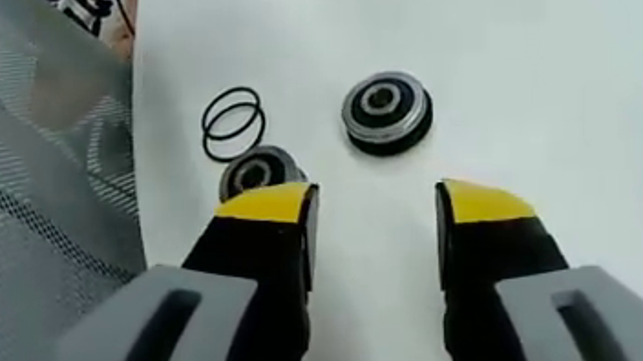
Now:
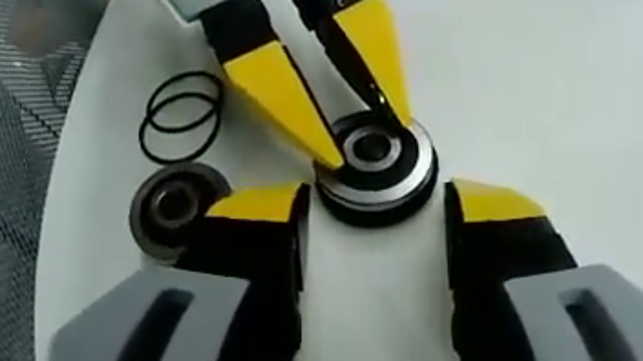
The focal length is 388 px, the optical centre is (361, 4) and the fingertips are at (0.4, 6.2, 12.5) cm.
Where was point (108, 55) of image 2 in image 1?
[153, 92]
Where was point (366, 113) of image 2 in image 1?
[370, 81]
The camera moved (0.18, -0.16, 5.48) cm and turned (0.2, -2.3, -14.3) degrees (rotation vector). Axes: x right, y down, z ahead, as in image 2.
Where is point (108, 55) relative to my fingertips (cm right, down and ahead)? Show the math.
In image 1: (153, 92)
Lens distortion: too large to triangulate
Estimated depth ≈ 22.1 cm
Right of the camera ≈ -17.1 cm
Down from the camera ≈ 3.5 cm
Offset = (right, down, depth) − fingertips = (-17.1, 3.5, 22.1) − (0.4, 6.2, 12.5) = (-17.5, -2.7, 9.6) cm
Would closing now pinch that exact spot? no
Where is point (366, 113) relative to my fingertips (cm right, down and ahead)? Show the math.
In image 1: (370, 81)
Lens distortion: too large to triangulate
Estimated depth ≈ 13.9 cm
Right of the camera = (x − centre x) × depth ÷ focal length = (366 − 361) × 13.9 ÷ 388 = 0.2 cm
Down from the camera = (y − centre y) × depth ÷ focal length = (113 − 4) × 13.9 ÷ 388 = 3.9 cm
Offset = (right, down, depth) − fingertips = (0.2, 3.9, 13.9) − (0.4, 6.2, 12.5) = (-0.2, -2.3, 1.4) cm
Would closing now pinch that exact spot? no
